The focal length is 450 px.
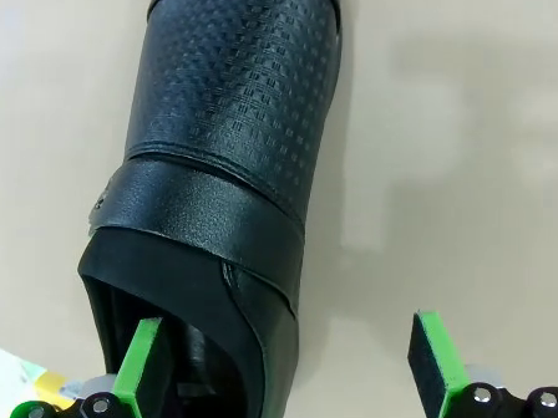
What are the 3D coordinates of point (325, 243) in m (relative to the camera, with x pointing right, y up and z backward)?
(0.022, -0.016, -0.209)

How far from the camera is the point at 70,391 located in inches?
17.47

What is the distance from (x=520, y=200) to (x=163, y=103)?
0.494 ft

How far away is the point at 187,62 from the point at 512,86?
0.13m

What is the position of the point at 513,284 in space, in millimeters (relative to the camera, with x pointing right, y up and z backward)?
(109, -36, -189)

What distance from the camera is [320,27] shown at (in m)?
0.15

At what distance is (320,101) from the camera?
0.15 metres

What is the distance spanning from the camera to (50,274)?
271mm

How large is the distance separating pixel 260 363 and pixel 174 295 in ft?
0.11

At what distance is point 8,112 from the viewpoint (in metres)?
0.25

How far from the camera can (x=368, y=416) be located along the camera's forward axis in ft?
0.76

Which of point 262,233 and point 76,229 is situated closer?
point 262,233

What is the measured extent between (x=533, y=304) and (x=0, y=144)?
32.2 cm

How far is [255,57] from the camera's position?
13.9 cm

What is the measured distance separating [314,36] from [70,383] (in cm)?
47.2

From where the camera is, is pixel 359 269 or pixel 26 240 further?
pixel 26 240

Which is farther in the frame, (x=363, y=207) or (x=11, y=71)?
(x=11, y=71)

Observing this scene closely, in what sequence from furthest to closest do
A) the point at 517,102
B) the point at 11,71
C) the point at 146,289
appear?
1. the point at 11,71
2. the point at 517,102
3. the point at 146,289

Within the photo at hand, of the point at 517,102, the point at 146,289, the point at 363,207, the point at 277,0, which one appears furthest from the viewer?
the point at 363,207

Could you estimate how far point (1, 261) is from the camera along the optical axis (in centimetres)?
28.5

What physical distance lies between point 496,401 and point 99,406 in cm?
9.9

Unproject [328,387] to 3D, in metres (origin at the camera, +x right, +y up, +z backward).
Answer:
(0.027, -0.097, -0.233)

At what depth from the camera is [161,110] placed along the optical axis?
0.454ft
